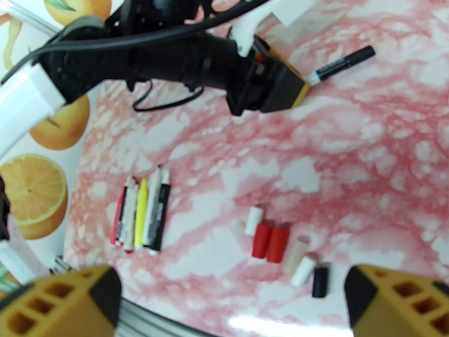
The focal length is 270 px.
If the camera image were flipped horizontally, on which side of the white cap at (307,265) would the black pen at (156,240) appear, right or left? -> Right
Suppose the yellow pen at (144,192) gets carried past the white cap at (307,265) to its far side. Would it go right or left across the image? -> Right
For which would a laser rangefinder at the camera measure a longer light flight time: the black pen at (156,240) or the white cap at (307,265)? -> The black pen
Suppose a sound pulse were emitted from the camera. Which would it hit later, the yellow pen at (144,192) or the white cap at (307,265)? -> The yellow pen
